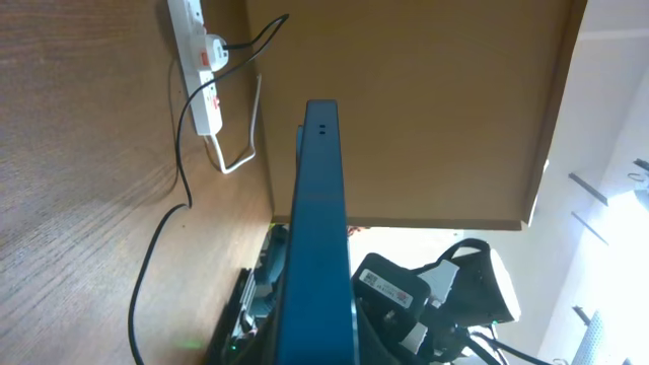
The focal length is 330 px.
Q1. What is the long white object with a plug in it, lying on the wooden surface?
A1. It is a power strip.

Q2. Depth-wise, which is further back, the brown cardboard wall located at [426, 111] or the surface at [20, 242]?
A2. the brown cardboard wall located at [426, 111]

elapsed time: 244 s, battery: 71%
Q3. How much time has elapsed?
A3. 244 s

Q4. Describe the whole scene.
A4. A blue, bar-shaped part stands up in the middle of the view, in front of a wood-grain surface and a large brown panel. A white power strip with a plug in it lies on the wooden surface, with a black cable and a white cable nearby. On the right are black equipment with a label, a round lamp-like object and a bright white area.

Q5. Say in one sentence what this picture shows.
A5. It shows a tilted, wide-angle view of a wood-grain surface with a power strip and cables, a big brown panel, some black equipment, and a blue bar in the foreground.

